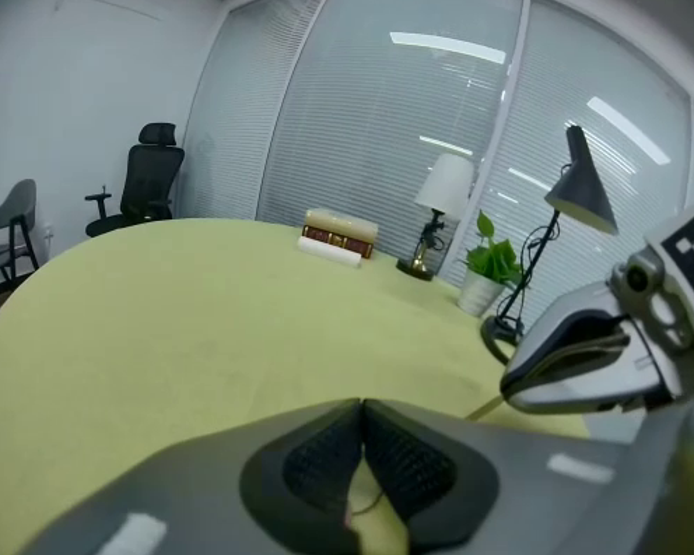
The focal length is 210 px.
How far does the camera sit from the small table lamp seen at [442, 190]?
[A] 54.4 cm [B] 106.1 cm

[A] 54.4 cm

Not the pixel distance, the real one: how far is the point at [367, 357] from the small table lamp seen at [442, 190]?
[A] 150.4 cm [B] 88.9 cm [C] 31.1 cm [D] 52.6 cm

[D] 52.6 cm

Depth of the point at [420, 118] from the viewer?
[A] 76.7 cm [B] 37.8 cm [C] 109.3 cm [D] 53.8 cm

[A] 76.7 cm

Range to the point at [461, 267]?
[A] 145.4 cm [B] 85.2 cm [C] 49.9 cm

[B] 85.2 cm

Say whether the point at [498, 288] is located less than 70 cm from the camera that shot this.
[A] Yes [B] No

[A] Yes

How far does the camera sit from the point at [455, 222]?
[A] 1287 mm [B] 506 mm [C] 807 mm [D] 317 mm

[C] 807 mm

